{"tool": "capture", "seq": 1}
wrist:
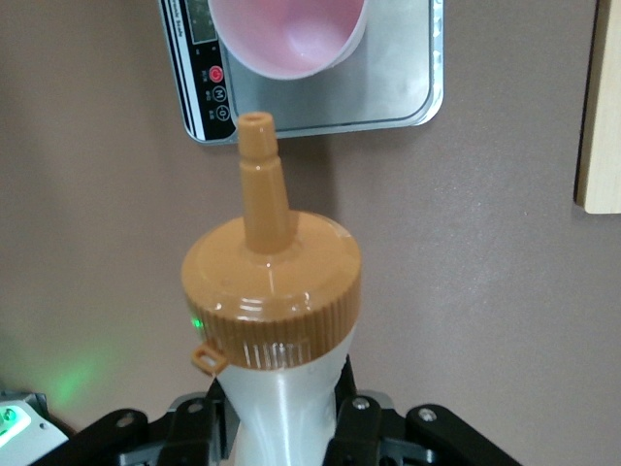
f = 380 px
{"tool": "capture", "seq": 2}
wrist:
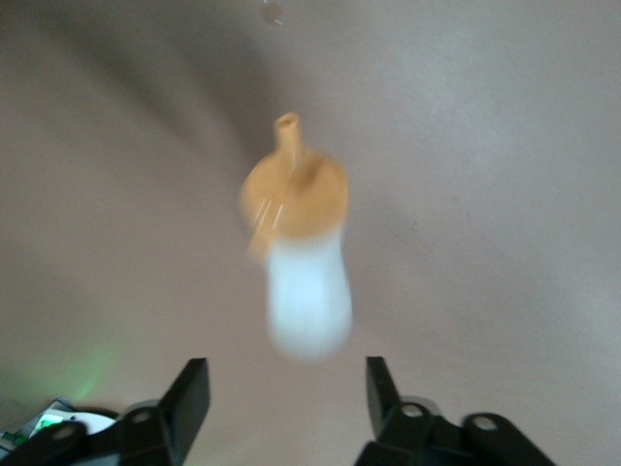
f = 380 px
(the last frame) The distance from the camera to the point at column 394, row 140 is 333 mm.
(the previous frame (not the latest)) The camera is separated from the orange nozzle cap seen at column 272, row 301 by 91 mm.
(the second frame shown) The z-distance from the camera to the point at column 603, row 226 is 359 mm.
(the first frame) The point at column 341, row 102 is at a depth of 259 mm.
